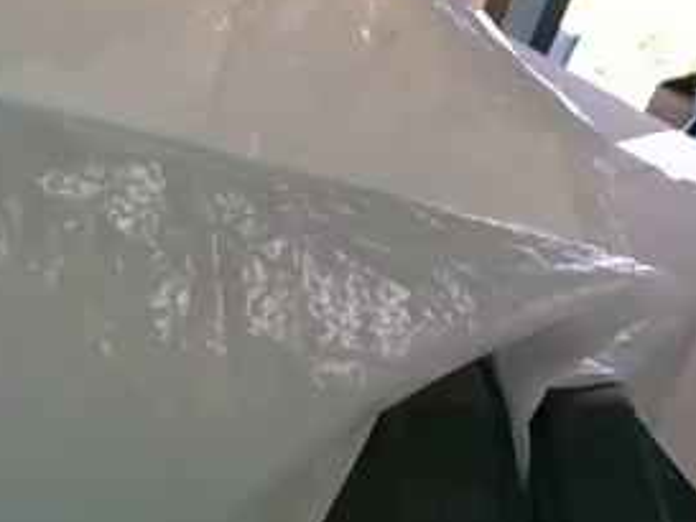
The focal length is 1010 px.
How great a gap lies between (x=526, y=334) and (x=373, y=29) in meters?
0.06

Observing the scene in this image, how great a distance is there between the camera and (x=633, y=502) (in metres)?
0.07

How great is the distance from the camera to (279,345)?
0.271 feet

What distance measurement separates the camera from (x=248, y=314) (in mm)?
84

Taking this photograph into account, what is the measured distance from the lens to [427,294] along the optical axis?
0.08 metres

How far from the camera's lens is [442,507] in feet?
0.22

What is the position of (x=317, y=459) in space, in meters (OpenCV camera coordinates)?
(-0.002, 0.016, 0.080)

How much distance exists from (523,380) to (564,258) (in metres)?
0.01

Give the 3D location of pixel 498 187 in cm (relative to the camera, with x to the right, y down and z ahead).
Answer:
(1.6, -0.8, 10.9)

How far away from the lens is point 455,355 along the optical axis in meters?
0.08

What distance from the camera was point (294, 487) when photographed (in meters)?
0.08

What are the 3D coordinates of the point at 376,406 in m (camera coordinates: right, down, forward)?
(0.002, 0.011, 0.078)

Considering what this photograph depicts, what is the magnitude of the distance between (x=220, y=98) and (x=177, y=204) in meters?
0.02

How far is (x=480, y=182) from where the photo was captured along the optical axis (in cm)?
10.8

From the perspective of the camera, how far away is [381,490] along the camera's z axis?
0.231 feet
